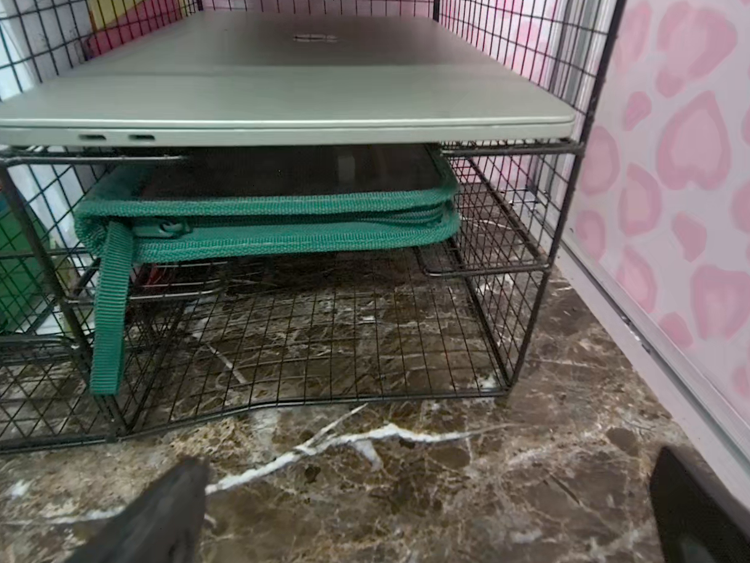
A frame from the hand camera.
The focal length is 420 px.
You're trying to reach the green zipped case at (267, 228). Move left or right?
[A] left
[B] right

A

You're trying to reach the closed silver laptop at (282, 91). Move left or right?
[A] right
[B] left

B

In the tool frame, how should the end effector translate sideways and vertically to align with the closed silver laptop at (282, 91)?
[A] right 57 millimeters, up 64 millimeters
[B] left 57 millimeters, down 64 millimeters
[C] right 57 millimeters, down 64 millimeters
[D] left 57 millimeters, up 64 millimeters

D

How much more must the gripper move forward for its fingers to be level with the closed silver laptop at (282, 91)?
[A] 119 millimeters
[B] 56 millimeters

A

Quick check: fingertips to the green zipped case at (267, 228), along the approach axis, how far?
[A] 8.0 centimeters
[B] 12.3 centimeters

B

